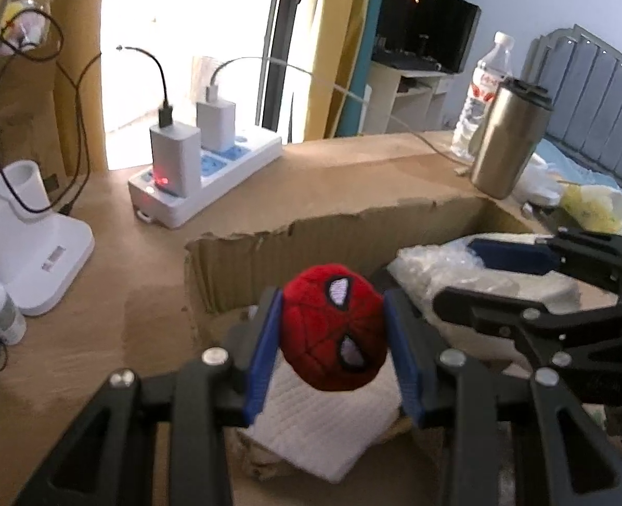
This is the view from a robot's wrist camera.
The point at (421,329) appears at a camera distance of 9.2 cm.
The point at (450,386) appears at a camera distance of 7.2 cm.
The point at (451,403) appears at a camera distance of 6.7 cm.
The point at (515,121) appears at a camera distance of 31.7 cm.
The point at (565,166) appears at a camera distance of 122.8 cm.
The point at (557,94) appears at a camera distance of 140.2 cm.
